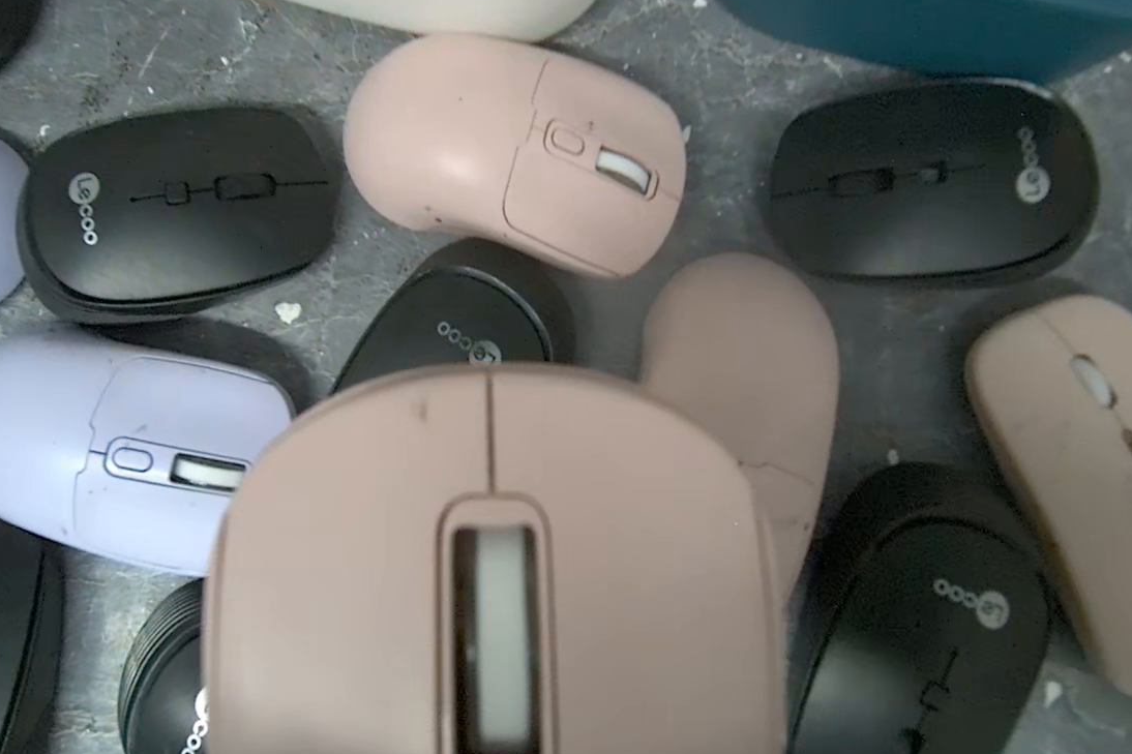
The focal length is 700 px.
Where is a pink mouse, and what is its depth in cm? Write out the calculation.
Location: (503, 140)
Opposite edges: (349, 105), (682, 191)
Span in the image = √((682 - 349)² + (191 - 105)²) = 344 px
Real span ≈ 10.7 cm
Distance from the camera = focal length · real span / span in the image = 700 · 10.7 / 344 = 21.8 cm
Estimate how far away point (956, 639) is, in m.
0.189
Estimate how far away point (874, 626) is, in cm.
19.3
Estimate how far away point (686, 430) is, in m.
0.071
